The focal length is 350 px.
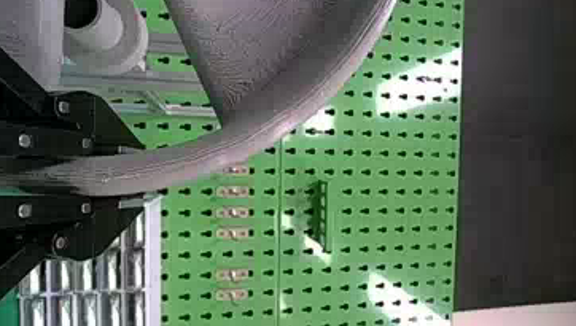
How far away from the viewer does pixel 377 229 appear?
0.894 metres

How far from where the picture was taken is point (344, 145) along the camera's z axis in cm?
87.3

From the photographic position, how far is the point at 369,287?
89.0 cm

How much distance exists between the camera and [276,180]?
0.836 meters

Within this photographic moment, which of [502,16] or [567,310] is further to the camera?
[567,310]

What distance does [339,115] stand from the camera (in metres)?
0.870

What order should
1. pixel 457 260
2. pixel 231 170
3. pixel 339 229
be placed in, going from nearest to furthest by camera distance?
pixel 231 170
pixel 339 229
pixel 457 260

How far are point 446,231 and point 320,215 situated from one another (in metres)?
0.376

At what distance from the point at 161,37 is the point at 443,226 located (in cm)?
85.0

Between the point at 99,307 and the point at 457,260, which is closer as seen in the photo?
the point at 99,307

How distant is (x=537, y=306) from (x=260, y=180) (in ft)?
3.398

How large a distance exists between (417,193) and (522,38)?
0.614 meters

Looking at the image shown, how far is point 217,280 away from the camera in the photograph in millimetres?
804

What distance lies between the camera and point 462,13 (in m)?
0.946

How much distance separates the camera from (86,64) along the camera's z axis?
0.278 meters

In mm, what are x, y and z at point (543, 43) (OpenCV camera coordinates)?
(799, -373, 1093)

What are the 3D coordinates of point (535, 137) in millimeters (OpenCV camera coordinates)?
(784, -80, 1096)

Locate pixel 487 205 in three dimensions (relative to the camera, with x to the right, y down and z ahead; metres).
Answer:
(0.618, 0.134, 1.063)

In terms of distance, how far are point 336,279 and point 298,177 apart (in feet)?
0.921

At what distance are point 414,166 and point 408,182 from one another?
0.150 feet

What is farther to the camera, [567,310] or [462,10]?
[567,310]

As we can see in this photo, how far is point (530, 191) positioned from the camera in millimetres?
1097

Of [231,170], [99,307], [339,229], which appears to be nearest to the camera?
[99,307]
